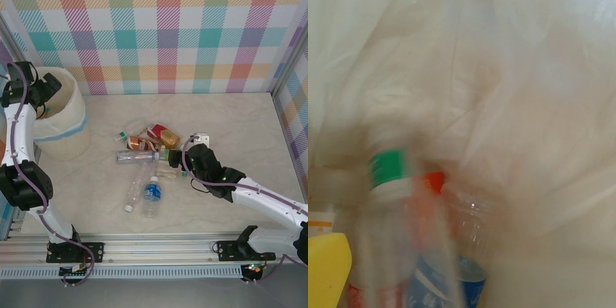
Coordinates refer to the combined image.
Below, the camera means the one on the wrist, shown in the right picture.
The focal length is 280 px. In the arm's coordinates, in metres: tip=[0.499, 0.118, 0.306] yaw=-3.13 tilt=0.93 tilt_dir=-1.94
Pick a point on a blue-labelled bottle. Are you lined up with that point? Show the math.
Blue-labelled bottle: at (443, 288)
Where the gripper would land if lowered vertically: (391, 253)
Gap right in the picture ≈ 0.039 m
Gap up in the picture ≈ -0.028 m
Picture right, in the arm's axes = (cos(yaw), sin(yaw)) = (cos(-3.13), sin(-3.13)) = (-1.000, -0.012)
Picture up, in the arm's axes = (-sin(yaw), cos(yaw)) = (0.012, -1.000)
Move = gap right × picture right + gap up × picture up = 0.039 × (-1.000, -0.012) + (-0.028) × (0.012, -1.000) = (-0.039, 0.028) m
New position = tip + move = (0.499, 0.118) + (-0.039, 0.028) = (0.460, 0.146) m
Distance to move = √((-0.039)² + 0.028²) = 0.048 m
Lined up (within 0.02 m)? 0.048 ≥ 0.02, so no
